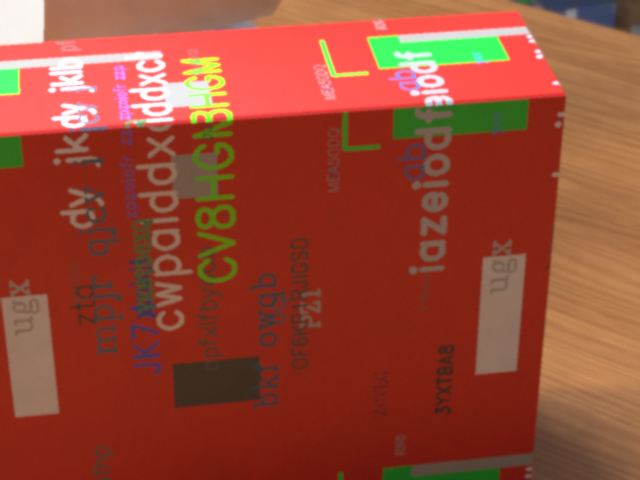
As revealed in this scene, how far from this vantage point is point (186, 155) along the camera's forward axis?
1.637ft

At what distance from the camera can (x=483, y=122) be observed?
1.667ft

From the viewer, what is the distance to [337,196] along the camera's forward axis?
514mm

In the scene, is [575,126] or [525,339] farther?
[575,126]

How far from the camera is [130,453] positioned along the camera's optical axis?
55.6 centimetres

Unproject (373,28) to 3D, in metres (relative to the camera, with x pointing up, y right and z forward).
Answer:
(0.067, 0.017, 0.543)

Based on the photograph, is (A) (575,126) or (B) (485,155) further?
(A) (575,126)

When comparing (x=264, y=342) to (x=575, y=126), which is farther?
(x=575, y=126)

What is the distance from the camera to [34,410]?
1.773 ft

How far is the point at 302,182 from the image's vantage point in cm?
51.0

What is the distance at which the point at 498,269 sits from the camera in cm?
53.8

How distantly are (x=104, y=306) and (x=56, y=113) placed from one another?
2.50 inches

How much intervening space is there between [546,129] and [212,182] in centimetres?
10.0

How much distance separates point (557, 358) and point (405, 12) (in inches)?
11.95

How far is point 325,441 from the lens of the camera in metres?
0.57

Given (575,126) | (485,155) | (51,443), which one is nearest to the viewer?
(485,155)

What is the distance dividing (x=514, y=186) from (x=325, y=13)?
399 mm

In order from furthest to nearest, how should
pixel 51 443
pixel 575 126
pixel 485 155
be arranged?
1. pixel 575 126
2. pixel 51 443
3. pixel 485 155

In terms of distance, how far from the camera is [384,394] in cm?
55.9

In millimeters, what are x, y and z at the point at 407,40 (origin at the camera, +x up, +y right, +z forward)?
(62, 27, 536)

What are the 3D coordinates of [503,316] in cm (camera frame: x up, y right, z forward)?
(-2.4, 5.8, 54.9)

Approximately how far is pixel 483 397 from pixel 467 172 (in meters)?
0.09

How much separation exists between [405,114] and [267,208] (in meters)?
0.05
